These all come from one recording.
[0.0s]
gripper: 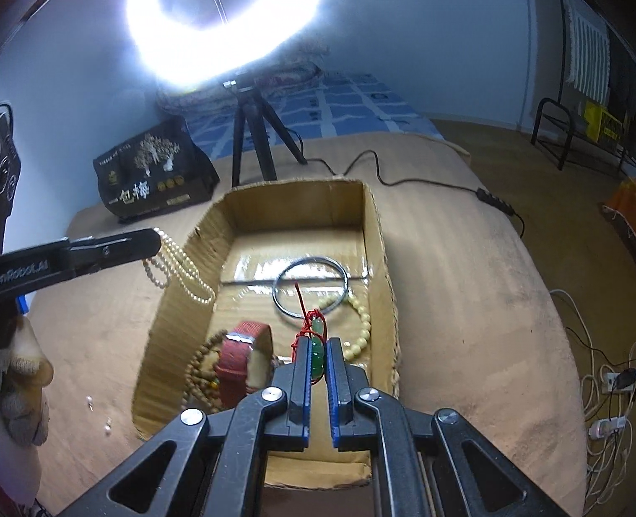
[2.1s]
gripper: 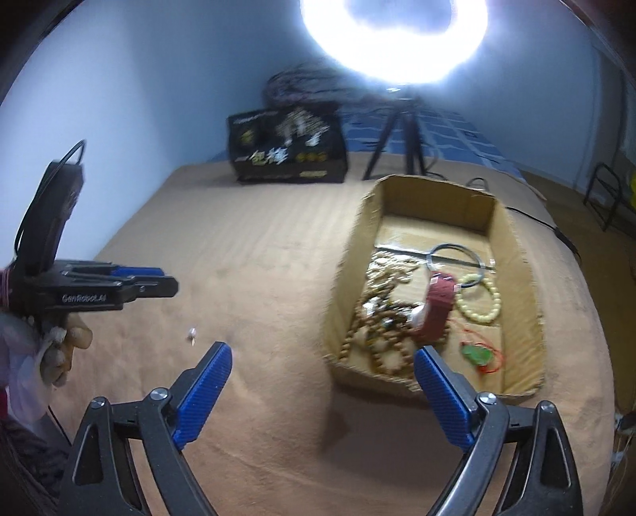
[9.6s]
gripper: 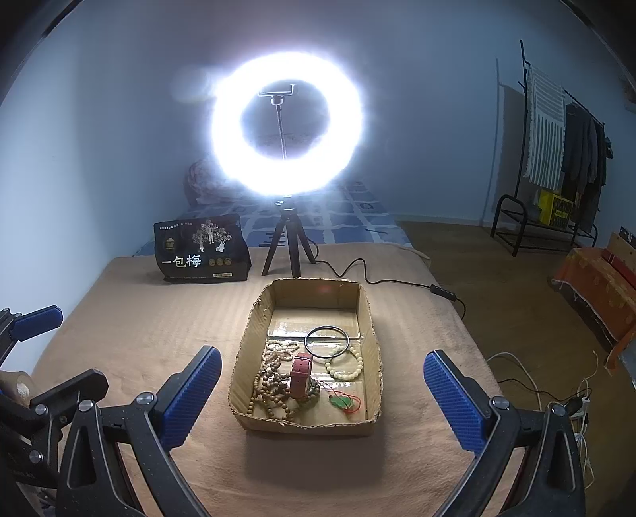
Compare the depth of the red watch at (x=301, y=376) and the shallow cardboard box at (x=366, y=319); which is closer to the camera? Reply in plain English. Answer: Comparing the red watch at (x=301, y=376) with the shallow cardboard box at (x=366, y=319), the nearer to the camera is the red watch.
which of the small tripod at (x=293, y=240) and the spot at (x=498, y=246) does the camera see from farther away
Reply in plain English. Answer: In this photo, of the small tripod at (x=293, y=240) and the spot at (x=498, y=246), the more distant one is the spot at (x=498, y=246).
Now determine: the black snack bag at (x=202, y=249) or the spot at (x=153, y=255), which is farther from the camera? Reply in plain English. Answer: As for the black snack bag at (x=202, y=249) and the spot at (x=153, y=255), the farther away is the spot at (x=153, y=255).
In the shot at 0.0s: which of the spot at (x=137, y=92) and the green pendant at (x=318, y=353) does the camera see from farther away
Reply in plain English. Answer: From the camera's viewpoint, the farther of the spot at (x=137, y=92) and the green pendant at (x=318, y=353) is the spot at (x=137, y=92).
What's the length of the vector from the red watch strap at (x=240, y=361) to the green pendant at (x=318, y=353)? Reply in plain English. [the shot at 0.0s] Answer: Measured point to point, the red watch strap at (x=240, y=361) and the green pendant at (x=318, y=353) are 5 centimeters apart.
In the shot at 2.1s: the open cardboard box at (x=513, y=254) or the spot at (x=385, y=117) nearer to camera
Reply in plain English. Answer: Between the open cardboard box at (x=513, y=254) and the spot at (x=385, y=117), the lens is nearest to the open cardboard box at (x=513, y=254).
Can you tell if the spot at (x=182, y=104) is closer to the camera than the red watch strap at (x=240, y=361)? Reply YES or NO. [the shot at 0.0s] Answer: NO
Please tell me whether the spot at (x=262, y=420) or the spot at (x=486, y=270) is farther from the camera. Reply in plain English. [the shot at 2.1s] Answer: Comparing how far the spot at (x=262, y=420) and the spot at (x=486, y=270) are from the camera, the farther is the spot at (x=486, y=270).
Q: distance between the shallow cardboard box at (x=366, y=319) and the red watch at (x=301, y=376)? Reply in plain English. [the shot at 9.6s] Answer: The shallow cardboard box at (x=366, y=319) and the red watch at (x=301, y=376) are 15 centimeters apart.
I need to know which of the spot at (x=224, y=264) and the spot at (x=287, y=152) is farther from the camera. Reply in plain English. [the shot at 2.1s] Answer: Between the spot at (x=287, y=152) and the spot at (x=224, y=264), the one that lies farther from the camera is the spot at (x=287, y=152).
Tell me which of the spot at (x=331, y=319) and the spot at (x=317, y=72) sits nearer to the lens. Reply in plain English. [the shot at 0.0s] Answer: Of the spot at (x=331, y=319) and the spot at (x=317, y=72), the camera is closer to the spot at (x=331, y=319).
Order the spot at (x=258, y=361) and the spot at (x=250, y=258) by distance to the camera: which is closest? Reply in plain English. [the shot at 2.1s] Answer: Comparing the spot at (x=258, y=361) with the spot at (x=250, y=258), the nearer to the camera is the spot at (x=258, y=361).
